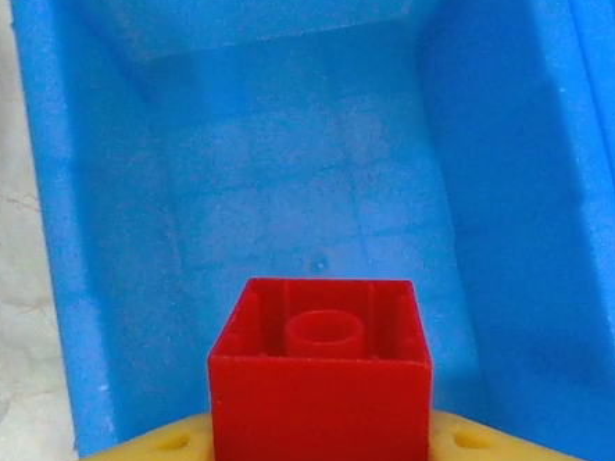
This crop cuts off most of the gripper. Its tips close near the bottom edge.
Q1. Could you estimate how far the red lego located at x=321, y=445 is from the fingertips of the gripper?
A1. Approximately 1.6 cm

